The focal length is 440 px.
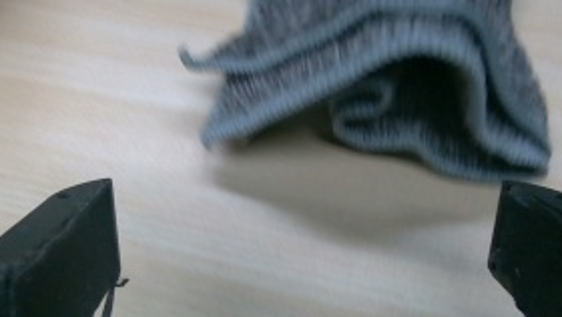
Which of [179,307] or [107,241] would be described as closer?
[107,241]

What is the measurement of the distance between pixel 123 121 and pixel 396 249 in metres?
0.101

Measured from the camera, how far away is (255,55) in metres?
0.131

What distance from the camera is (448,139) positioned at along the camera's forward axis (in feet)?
0.440

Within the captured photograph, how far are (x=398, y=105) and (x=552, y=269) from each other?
0.218ft

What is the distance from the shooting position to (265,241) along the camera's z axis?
0.129 m

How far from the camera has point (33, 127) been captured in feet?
0.500

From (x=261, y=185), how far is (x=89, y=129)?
0.066m

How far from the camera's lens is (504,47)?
0.135 metres

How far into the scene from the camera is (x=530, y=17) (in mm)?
179

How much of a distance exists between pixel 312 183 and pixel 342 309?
0.040 m

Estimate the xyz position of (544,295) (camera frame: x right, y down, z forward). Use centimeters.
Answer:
(4.7, 2.5, 7.9)

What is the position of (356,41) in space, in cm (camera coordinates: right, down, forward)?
(1.8, -2.9, 10.8)

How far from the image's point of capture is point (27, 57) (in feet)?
0.563

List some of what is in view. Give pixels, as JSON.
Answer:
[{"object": "grey cloth", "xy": [400, 57]}]

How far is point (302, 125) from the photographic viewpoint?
5.96 inches

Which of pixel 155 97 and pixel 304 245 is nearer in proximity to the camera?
pixel 304 245

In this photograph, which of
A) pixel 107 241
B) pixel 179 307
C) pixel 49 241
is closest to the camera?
pixel 49 241
